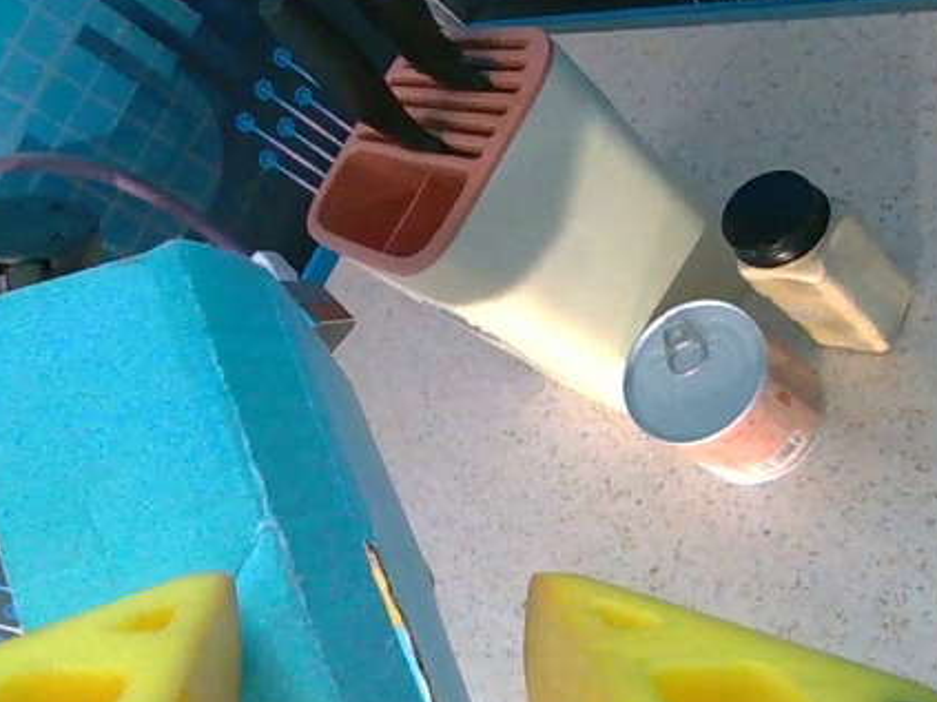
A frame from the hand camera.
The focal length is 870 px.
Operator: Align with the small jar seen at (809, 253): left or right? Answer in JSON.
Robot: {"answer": "right"}
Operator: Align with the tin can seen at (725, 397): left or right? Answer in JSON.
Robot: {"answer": "right"}
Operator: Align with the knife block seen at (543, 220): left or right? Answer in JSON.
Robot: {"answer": "right"}
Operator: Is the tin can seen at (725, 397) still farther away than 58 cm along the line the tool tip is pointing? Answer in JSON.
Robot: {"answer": false}
